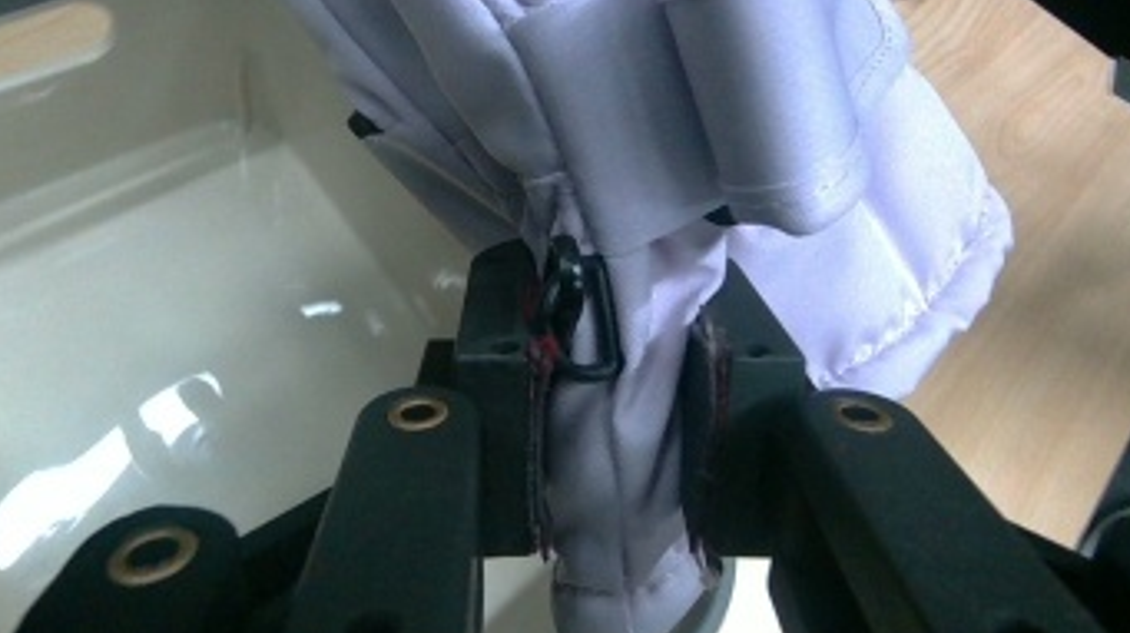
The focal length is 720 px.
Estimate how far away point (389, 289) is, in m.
0.287
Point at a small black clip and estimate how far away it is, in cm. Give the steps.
Location: (574, 286)
Endpoints: (559, 236), (583, 380)
Apparent size = √((583 − 559)² + (380 − 236)²) = 146 px
Physical size ≈ 1.7 cm
Depth = focal length × physical size ÷ apparent size = 720 × 1.7 ÷ 146 = 8.4 cm
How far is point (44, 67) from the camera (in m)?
0.237
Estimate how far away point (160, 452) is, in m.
0.237
